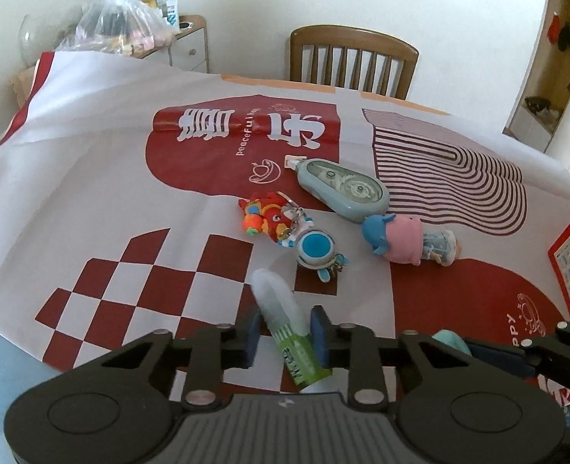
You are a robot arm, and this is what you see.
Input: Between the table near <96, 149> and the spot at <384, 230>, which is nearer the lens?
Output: The closer one is the spot at <384, 230>.
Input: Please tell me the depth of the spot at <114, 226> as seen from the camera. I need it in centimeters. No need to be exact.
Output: Approximately 21 centimeters.
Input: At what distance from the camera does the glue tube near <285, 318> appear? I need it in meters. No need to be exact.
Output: 0.14 meters.
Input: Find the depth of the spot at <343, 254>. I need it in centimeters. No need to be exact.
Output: It's roughly 20 centimeters from the lens.
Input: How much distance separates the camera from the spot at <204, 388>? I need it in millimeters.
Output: The spot at <204, 388> sits about 59 millimeters away.
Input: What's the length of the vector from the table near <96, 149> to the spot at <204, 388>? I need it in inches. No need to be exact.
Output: Approximately 13 inches.
